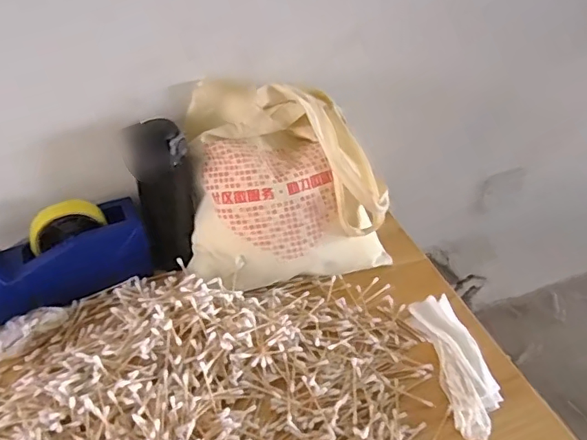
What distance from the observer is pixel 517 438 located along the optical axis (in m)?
0.60

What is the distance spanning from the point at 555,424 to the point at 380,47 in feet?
2.76

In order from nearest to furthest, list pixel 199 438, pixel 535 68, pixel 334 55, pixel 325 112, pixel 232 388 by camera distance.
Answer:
pixel 199 438 < pixel 232 388 < pixel 325 112 < pixel 535 68 < pixel 334 55

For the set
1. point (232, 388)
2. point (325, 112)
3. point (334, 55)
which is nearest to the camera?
point (232, 388)

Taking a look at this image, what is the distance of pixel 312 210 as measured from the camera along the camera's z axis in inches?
26.17

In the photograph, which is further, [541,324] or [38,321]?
[541,324]

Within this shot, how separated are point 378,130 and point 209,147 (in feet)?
2.24

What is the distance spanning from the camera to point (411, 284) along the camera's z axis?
736 mm

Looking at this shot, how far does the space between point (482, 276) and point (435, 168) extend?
28.1 cm

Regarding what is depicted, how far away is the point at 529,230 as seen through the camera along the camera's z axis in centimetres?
118.0

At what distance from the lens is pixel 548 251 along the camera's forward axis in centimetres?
118.6

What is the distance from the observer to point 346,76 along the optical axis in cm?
121.9

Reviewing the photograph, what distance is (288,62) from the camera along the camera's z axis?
1223 millimetres

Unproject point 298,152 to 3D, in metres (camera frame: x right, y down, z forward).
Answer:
(0.006, -0.088, 0.677)

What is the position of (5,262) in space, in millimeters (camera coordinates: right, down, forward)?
(-355, 52, 642)

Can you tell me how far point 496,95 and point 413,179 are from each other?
266 mm

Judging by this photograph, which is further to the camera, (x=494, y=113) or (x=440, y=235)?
(x=440, y=235)

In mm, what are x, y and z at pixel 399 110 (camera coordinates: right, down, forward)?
(243, -253, 1196)

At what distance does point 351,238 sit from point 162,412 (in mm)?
320

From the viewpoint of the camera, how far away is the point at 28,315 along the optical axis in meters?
0.61

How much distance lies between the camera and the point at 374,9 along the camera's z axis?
115.4cm

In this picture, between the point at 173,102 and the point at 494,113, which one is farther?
the point at 494,113

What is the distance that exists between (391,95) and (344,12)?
22.4 centimetres
